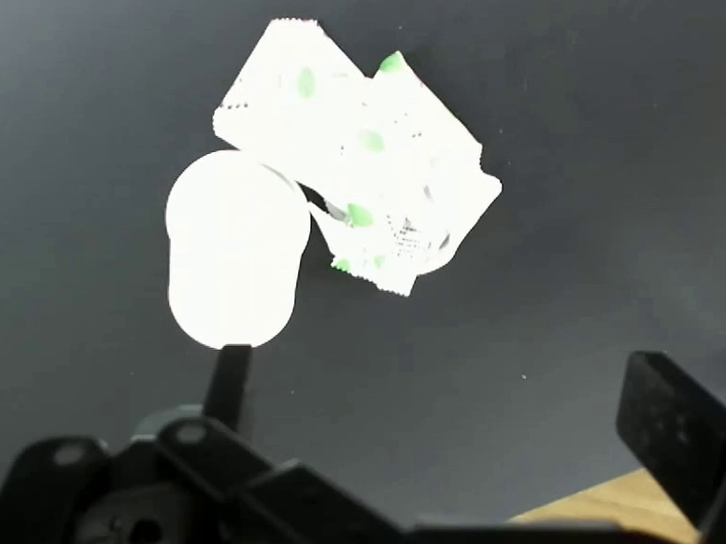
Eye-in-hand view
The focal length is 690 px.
the cloth near (x=365, y=154) distance from lens (cm)	42.1
the spot at (x=405, y=12) distance from viewpoint (cm)	39.4
closer to camera (the spot at (x=320, y=456) vs the spot at (x=104, y=256))	spot at (x=104, y=256)
sensor-to-spot at (x=265, y=185) distance (cm)	41.9
viewer distance to the spot at (x=565, y=443) (cm)	54.7
estimated depth of the spot at (x=662, y=151) (cm)	45.3
the spot at (x=405, y=195) depth estimate (cm)	43.6
